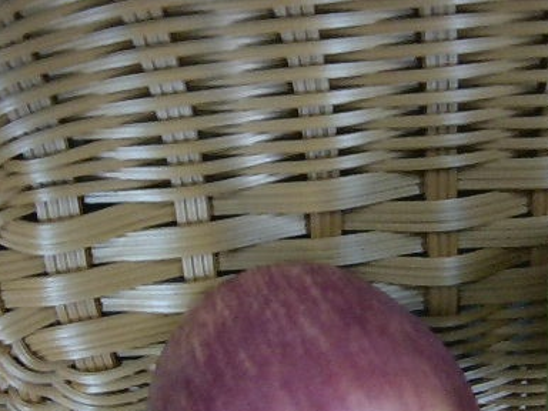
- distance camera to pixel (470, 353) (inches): 8
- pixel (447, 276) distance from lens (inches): 7
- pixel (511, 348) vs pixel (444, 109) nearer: pixel (444, 109)
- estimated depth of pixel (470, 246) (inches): 7
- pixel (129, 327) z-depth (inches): 7
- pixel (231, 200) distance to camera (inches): 7
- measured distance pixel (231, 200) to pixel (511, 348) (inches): 4
